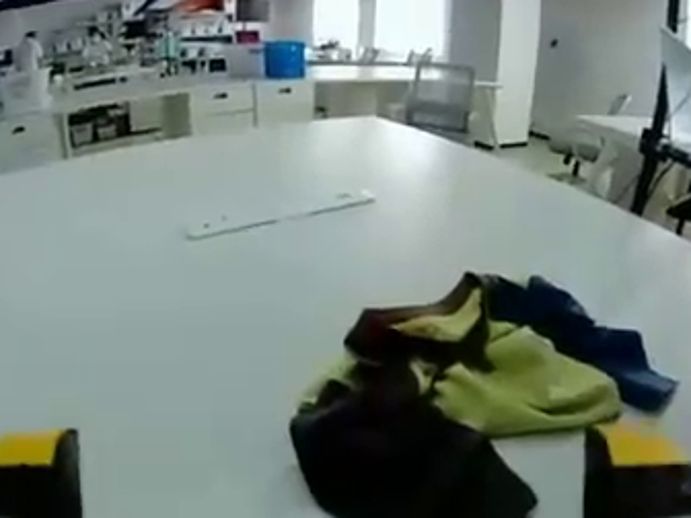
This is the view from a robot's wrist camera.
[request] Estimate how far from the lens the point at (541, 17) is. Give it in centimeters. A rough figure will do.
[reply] 411
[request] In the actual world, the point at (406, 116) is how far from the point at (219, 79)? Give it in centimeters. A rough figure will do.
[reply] 134
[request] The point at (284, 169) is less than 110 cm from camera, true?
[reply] yes
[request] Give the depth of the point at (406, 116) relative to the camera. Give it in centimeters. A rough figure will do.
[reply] 300
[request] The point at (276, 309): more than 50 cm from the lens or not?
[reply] no
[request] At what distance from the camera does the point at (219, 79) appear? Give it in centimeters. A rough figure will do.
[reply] 253
